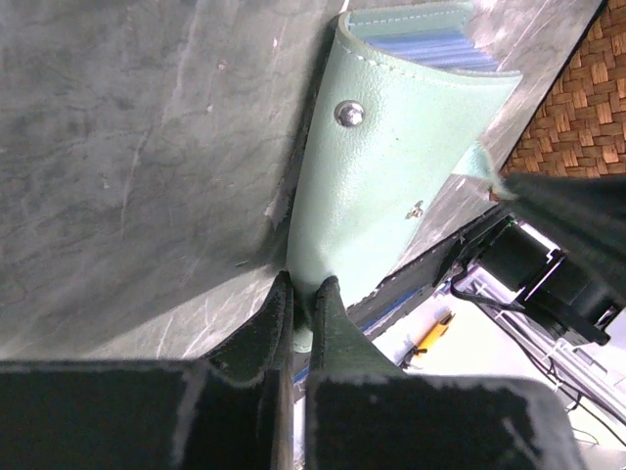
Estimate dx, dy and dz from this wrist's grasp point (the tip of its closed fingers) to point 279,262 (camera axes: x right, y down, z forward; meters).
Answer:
(-0.012, -0.008, 0.014)

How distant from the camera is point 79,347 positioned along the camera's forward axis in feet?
0.37

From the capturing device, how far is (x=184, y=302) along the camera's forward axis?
13.4cm

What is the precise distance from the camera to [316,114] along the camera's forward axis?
110 mm

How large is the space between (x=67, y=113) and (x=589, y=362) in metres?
0.90

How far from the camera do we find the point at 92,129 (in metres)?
0.08

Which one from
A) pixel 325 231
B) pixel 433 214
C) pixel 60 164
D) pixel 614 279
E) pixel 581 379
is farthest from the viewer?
pixel 581 379

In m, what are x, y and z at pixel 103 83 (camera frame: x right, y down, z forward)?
(-0.035, -0.025, 0.071)

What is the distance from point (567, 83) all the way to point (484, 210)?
155 millimetres

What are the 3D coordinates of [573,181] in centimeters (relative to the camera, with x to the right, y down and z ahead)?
(10.8, -2.2, 16.9)

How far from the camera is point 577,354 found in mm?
749

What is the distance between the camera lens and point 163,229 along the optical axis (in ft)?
0.35

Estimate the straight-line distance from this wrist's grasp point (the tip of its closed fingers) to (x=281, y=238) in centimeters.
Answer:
2.0

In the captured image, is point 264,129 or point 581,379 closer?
point 264,129

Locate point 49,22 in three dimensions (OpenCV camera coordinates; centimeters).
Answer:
(-3.7, -3.0, 6.0)

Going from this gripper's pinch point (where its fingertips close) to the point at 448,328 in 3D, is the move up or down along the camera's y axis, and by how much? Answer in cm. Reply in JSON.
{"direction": "down", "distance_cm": 19.1}

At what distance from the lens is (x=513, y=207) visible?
17.6 centimetres

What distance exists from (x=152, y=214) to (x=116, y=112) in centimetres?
2.9

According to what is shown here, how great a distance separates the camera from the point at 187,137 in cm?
9.2

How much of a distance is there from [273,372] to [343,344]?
2.1 cm

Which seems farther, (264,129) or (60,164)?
(264,129)

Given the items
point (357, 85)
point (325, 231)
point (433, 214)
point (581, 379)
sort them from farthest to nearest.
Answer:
point (581, 379)
point (433, 214)
point (325, 231)
point (357, 85)

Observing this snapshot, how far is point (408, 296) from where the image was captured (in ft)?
1.28

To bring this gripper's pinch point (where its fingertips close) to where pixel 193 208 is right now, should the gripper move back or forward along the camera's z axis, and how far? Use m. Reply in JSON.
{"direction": "back", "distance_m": 0.041}

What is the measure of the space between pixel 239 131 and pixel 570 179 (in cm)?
14.2

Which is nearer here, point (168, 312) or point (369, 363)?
point (369, 363)

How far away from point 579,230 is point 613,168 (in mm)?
147
